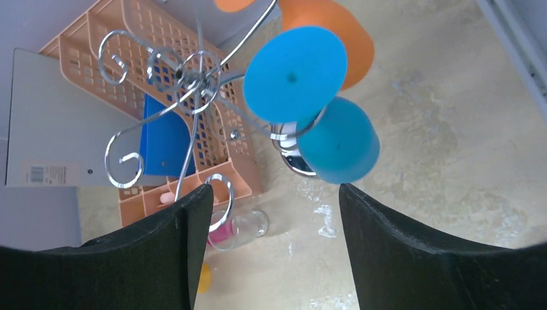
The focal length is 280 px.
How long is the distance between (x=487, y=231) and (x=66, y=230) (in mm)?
1033

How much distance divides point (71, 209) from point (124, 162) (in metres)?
0.47

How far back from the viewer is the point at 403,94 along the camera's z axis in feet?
1.54

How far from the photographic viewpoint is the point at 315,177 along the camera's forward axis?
0.52 metres

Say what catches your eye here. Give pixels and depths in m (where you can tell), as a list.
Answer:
- rack (193,78): 0.240 m
- blue glass (338,143)

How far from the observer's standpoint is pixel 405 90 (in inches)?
18.48

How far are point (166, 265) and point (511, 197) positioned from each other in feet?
1.56

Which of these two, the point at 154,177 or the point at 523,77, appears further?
the point at 154,177

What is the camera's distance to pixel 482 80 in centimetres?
42.1

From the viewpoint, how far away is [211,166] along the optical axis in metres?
0.58

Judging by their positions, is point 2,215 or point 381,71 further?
point 2,215

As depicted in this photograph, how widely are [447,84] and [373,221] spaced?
442 millimetres

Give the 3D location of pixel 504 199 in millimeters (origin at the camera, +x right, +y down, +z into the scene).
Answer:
(323, 57, 396)

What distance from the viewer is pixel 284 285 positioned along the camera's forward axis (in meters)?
0.53

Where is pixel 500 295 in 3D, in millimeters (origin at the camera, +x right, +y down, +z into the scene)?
(37, 22, 46)

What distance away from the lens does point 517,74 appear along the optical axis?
1.323 feet

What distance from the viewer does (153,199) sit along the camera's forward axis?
0.62 metres

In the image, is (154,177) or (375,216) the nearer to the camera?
(375,216)
